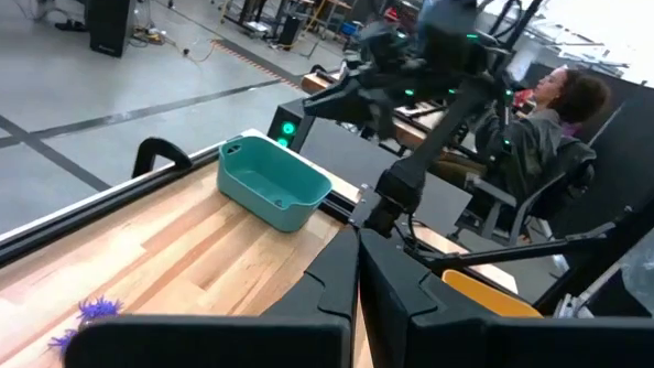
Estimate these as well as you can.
[request] Estimate depth: the spot at pixel <402, 75>.
[reply] Around 1.5 feet.
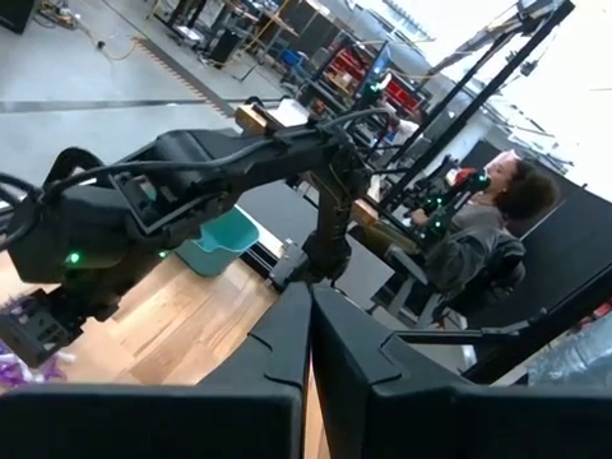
[request] Estimate depth: the spot at pixel <533, 249>.
[reply] Around 12.5 feet.
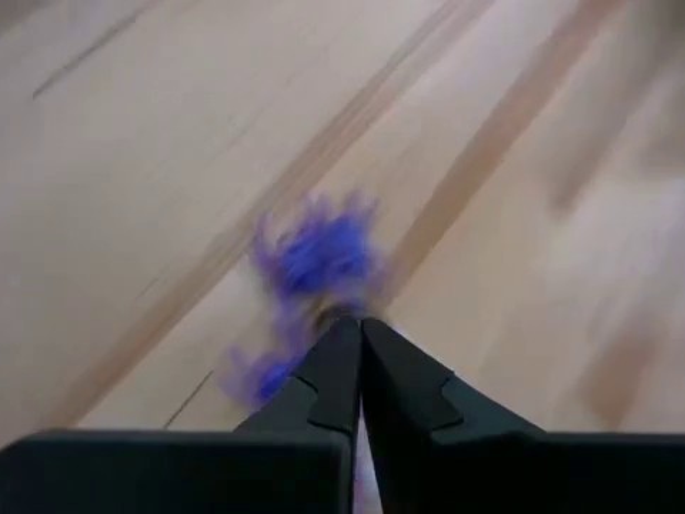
[request] Estimate depth: the spot at pixel <14, 370>.
[reply] Around 0.3 feet.
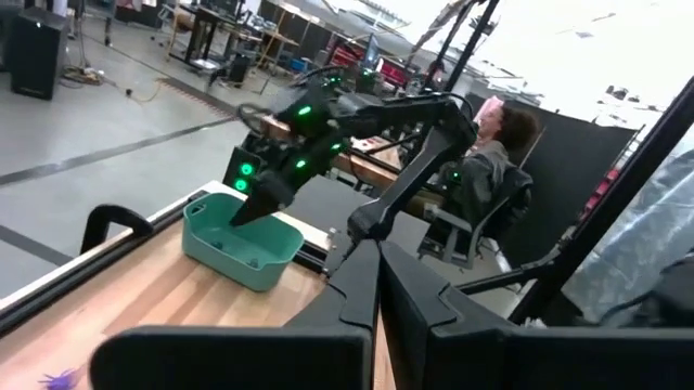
[request] Estimate depth: the spot at pixel <140, 54>.
[reply] Around 16.3 feet.
